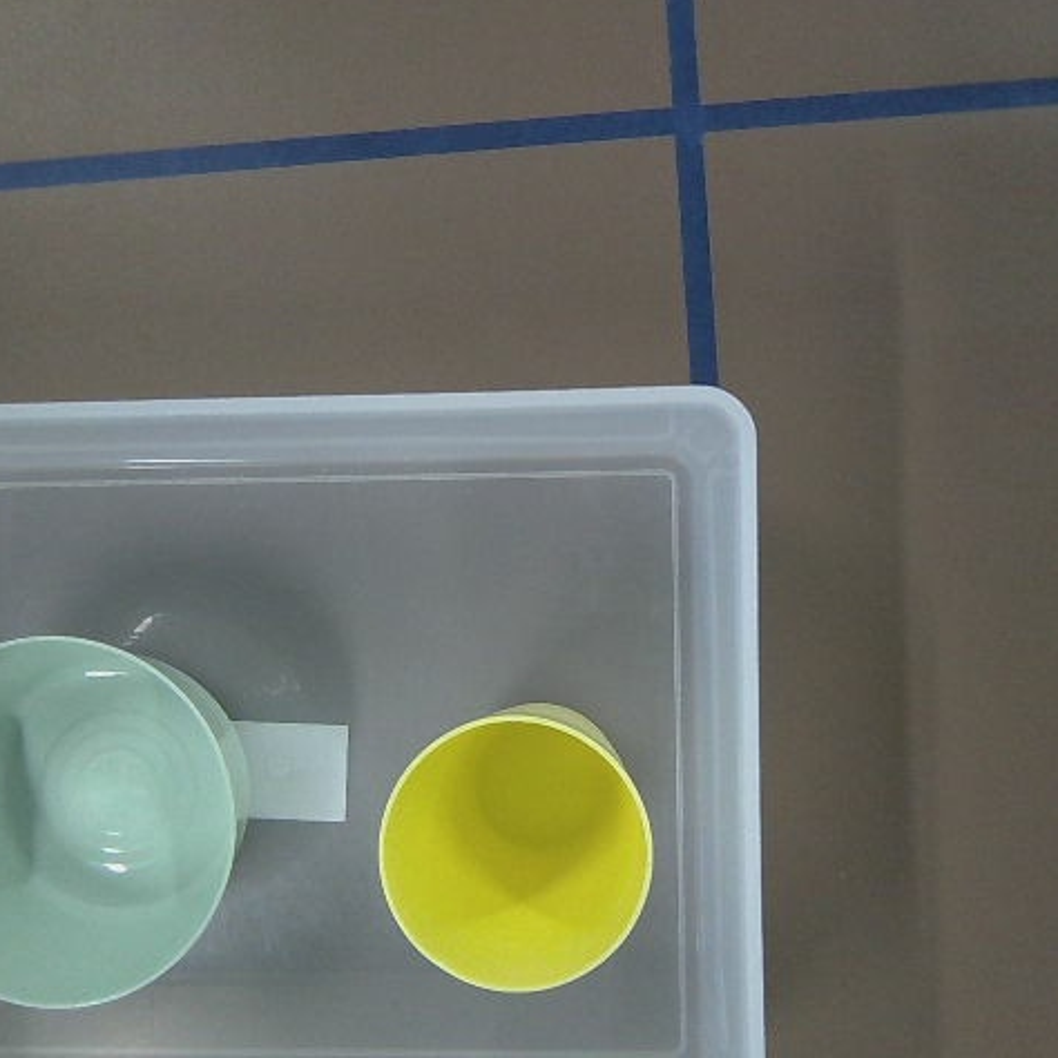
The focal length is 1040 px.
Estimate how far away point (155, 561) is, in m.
0.377
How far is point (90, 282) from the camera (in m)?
0.380
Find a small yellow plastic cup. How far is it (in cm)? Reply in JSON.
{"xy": [516, 853], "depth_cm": 35.6}
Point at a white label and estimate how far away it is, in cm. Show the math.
Location: (291, 768)
Edges: (291, 724), (291, 820)
Apparent size = 820 - 724 = 96 px
Physical size ~ 3.5 cm
Depth = focal length * physical size / apparent size = 1040 * 3.5 / 96 = 37.9 cm
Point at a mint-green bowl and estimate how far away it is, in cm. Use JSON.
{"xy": [56, 815], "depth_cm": 36.8}
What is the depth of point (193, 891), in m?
0.354
